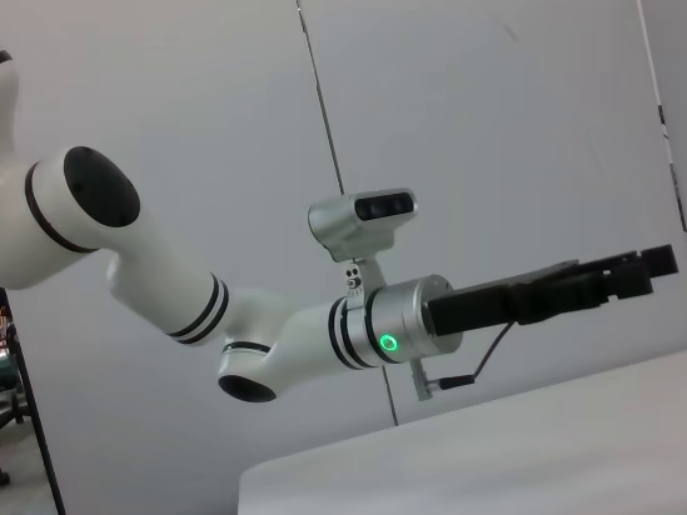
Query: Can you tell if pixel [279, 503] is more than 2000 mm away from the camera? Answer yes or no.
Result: no
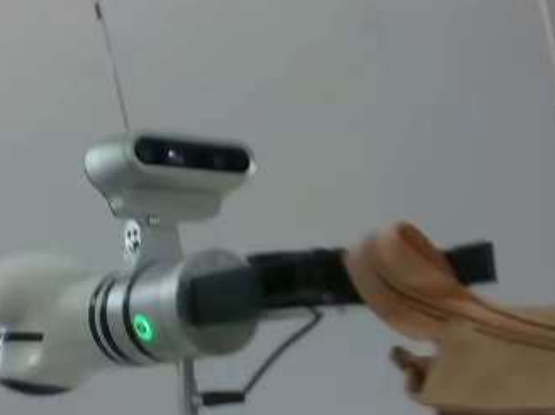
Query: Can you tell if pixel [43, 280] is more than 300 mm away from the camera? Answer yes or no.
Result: yes
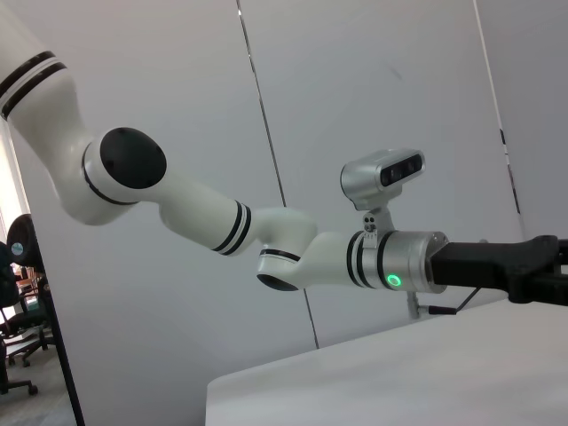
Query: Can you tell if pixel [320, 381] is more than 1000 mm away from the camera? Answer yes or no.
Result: no
